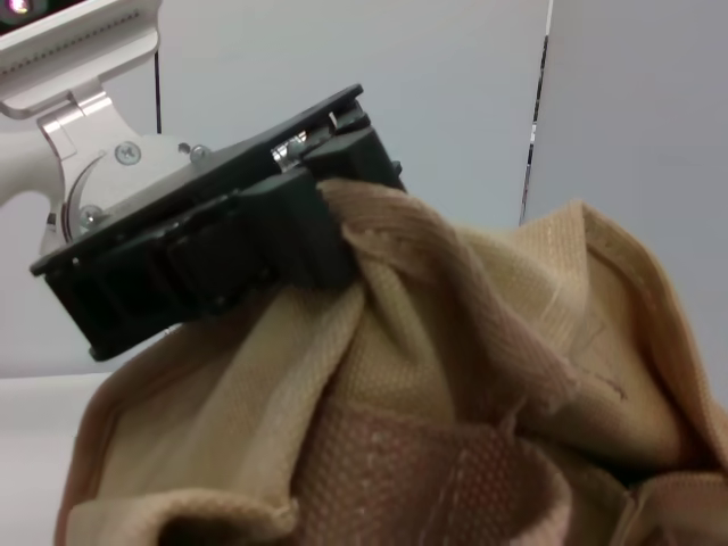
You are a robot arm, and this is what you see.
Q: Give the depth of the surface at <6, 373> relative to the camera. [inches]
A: About 27.6in.
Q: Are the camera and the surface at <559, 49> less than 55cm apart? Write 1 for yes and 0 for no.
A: 0
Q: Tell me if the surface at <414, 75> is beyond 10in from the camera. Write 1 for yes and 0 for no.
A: 1
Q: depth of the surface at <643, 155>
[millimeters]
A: About 635mm.
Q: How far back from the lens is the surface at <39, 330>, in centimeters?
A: About 69.5cm.
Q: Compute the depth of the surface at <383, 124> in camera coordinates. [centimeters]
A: About 72.0cm.
